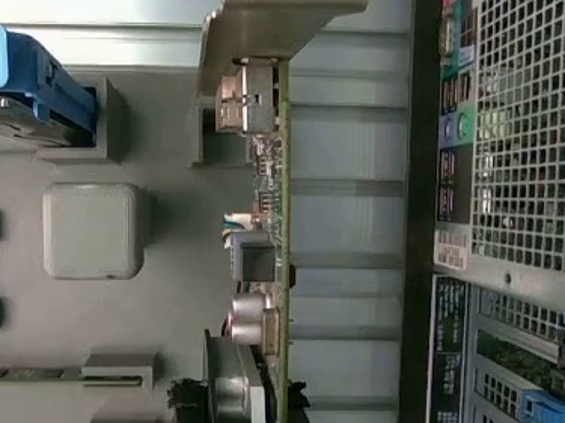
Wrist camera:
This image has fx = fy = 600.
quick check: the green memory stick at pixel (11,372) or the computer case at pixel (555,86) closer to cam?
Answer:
computer case
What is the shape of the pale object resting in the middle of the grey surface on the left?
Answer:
Square with rounded corners
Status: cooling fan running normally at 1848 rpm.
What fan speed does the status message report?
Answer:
1848 rpm
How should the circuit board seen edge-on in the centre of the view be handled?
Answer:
It should be held by its edges, without touching the components or contacts.
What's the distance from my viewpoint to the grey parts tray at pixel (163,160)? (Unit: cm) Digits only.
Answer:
31.0
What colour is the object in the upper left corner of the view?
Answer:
Blue
